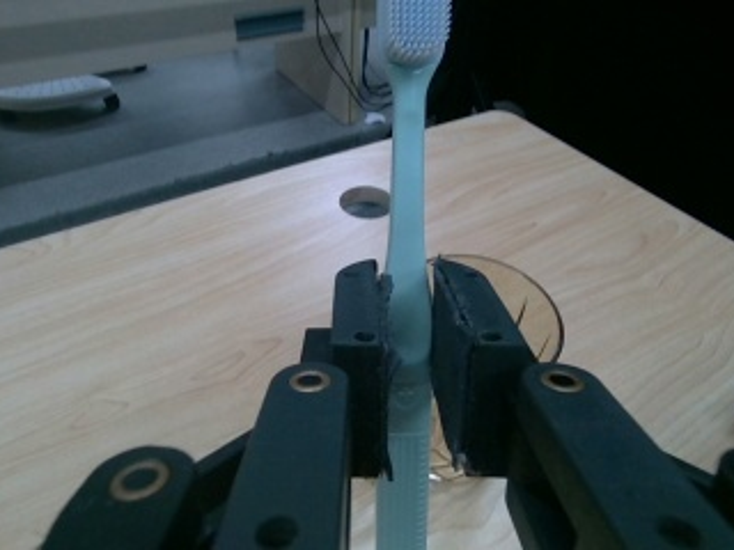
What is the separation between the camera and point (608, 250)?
1.357 feet

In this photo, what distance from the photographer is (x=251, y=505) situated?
50 millimetres

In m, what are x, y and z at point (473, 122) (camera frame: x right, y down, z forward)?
(0.121, -0.174, 0.569)

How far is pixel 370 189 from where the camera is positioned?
465 mm

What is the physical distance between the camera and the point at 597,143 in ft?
4.626

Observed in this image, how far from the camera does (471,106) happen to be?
5.262 feet

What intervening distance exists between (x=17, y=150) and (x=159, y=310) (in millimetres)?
1735

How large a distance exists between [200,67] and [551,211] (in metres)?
2.164

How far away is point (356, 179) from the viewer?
0.475 metres

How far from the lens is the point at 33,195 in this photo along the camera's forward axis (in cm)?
146.5

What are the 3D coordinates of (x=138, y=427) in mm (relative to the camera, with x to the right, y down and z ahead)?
(-130, 87, 280)

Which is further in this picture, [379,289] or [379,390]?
[379,289]

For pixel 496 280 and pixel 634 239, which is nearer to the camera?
pixel 496 280

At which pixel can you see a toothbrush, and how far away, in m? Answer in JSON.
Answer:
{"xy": [407, 207], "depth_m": 0.119}

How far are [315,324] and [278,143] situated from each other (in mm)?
1511

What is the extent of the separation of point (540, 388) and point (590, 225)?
1.337ft

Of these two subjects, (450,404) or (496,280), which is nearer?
(450,404)

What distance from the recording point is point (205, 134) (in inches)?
70.09
